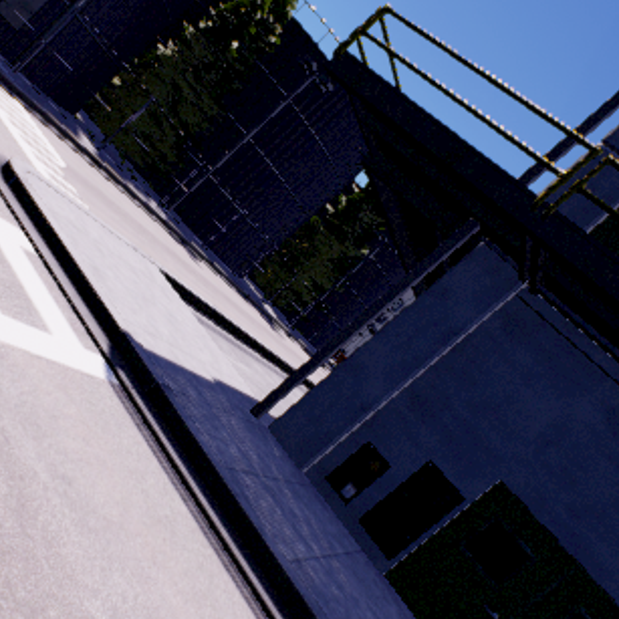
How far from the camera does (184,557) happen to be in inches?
218

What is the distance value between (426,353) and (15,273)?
6.89m

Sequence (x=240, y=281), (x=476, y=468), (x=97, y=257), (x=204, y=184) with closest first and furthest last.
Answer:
(x=97, y=257), (x=476, y=468), (x=204, y=184), (x=240, y=281)

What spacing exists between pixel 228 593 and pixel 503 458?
6.14 meters

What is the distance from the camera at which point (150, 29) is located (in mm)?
26564

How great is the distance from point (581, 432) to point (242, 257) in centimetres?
3275

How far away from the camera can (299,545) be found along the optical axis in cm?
786

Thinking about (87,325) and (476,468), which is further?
(476,468)

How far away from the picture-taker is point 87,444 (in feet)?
17.9

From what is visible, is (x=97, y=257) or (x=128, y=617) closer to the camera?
(x=128, y=617)

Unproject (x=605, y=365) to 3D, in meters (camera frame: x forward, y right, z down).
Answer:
(10.78, 4.41, 0.85)

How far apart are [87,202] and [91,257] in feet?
18.8

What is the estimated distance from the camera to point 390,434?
11.3 metres

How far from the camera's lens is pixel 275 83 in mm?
36359

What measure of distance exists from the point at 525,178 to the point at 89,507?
9.15 metres

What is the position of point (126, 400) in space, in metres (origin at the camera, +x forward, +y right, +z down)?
(7.13, -2.12, 1.03)

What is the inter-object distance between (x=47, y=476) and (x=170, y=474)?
2258mm

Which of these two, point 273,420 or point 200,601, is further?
point 273,420

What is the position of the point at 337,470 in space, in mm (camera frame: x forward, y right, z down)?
(11236, 381, 2728)

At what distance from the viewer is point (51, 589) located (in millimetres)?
3665

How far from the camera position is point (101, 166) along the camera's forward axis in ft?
70.4

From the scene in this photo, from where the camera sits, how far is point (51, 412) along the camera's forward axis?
5.29 metres

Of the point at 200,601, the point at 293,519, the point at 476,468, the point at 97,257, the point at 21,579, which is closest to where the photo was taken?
the point at 21,579
